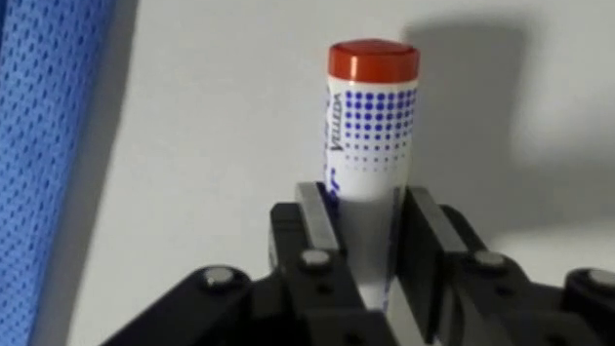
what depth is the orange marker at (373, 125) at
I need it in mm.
156 millimeters
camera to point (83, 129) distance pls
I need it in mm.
189 millimeters
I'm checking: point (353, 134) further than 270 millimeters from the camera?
no
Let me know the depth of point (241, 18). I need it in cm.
17.9 centimeters
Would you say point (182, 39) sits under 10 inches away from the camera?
yes
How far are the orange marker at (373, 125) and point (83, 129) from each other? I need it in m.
0.081 meters
